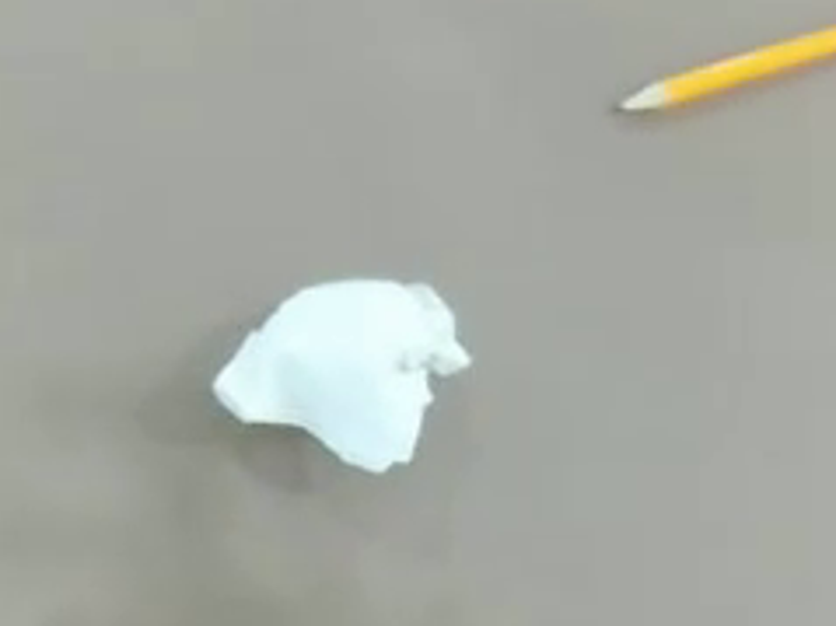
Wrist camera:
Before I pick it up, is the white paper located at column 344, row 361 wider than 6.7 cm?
No.
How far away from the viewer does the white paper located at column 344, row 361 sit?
30.6 cm.
